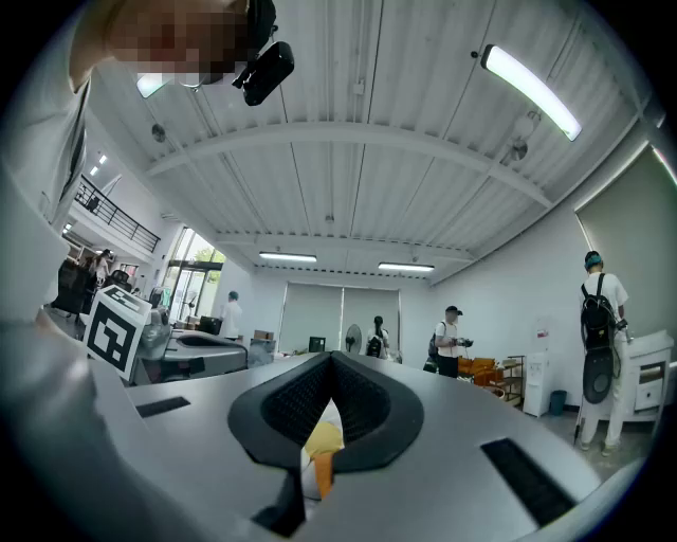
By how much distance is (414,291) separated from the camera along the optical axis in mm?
4526

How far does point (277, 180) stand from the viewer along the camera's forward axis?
1.76m

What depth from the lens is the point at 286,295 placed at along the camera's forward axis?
462.8cm

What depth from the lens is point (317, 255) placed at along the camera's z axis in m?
3.73

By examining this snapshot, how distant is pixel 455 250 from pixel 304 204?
3.03 m

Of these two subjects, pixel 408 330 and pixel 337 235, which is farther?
pixel 408 330

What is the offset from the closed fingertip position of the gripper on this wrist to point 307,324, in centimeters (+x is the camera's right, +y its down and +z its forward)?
(-88.1, 145.6, 427.7)

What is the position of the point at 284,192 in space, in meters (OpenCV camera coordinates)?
(-0.728, -1.061, 1.950)

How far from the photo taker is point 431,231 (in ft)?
7.99

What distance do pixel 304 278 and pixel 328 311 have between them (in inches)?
47.21

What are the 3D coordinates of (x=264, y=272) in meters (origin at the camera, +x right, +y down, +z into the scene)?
(-2.288, 0.034, 4.720)

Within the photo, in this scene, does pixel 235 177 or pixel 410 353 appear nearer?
pixel 235 177

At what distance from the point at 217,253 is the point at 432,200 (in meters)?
6.78

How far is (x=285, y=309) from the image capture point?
14.799 feet

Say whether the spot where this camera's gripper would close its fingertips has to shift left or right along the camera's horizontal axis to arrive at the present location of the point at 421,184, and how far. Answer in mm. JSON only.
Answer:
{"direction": "right", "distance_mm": 987}

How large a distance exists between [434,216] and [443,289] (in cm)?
273.7

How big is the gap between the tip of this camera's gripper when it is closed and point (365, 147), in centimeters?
176.7

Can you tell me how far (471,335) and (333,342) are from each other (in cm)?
340.5

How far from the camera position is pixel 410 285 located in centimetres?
458.8

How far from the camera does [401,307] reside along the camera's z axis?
4.39m

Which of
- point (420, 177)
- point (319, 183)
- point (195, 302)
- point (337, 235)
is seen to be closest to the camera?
point (420, 177)

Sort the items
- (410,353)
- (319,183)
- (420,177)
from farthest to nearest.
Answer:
(410,353) > (319,183) > (420,177)

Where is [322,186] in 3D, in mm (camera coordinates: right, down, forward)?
(-204, -1053, 1847)

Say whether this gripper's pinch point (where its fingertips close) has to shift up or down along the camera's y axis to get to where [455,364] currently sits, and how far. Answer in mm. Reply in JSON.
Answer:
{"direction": "down", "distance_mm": 1238}

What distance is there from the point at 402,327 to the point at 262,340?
3.73m

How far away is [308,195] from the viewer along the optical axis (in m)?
1.99
